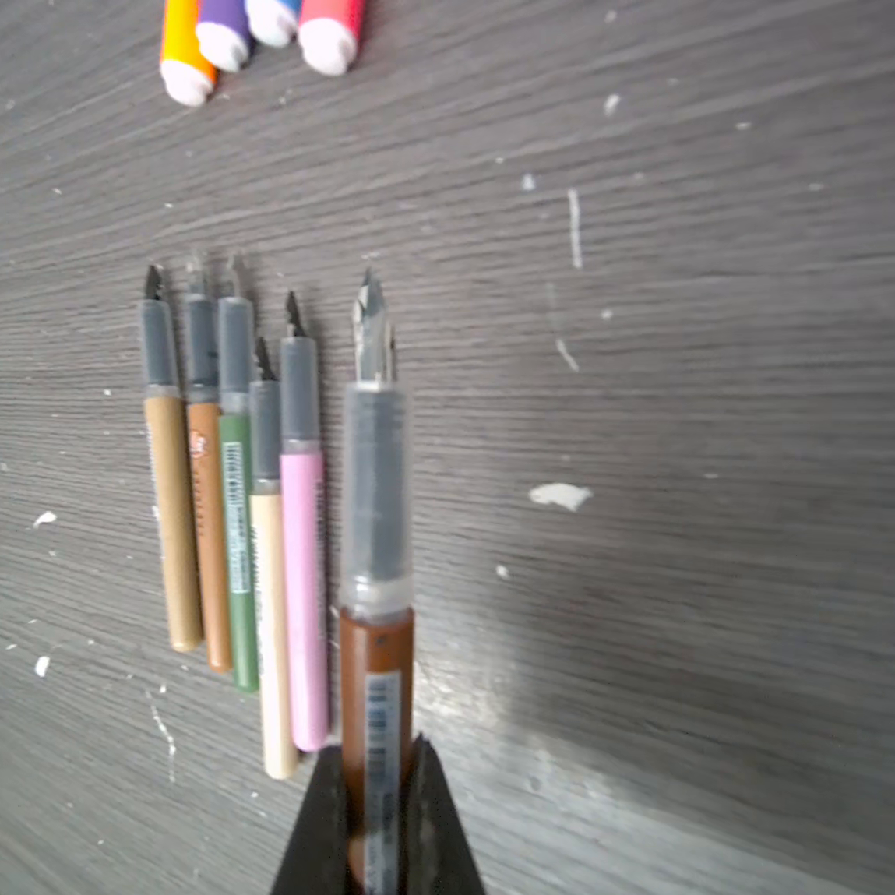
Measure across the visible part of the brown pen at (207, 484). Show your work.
Physical size: about 12.8 cm
Edge pixels: (195, 256), (218, 671)
Apparent size = sqrt((218 - 195)^2 + (671 - 256)^2) = 416 px
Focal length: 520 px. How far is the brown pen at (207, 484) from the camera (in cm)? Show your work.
Distance = focal length * physical size / apparent size = 520 * 12.8 / 416 = 16.0 cm
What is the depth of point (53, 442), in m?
0.217
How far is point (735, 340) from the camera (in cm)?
10.4
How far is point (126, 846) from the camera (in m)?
0.203
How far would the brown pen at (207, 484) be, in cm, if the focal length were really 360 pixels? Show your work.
Distance = focal length * physical size / apparent size = 360 * 12.8 / 416 = 11.1 cm
